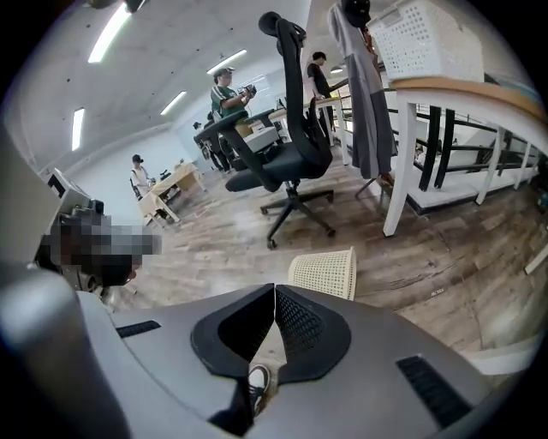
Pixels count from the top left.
Which one is less deep in the scene, the surface at (336, 171) or the black office chair?
the black office chair
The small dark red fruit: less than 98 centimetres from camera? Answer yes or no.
No small dark red fruit in view, so I can't say.
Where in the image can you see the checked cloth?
I can't tell, because I don't see any checked cloth.
how far away is the surface at (366, 241) from the surface at (228, 269)
[centimeters] Roughly is fine.
approx. 95 centimetres
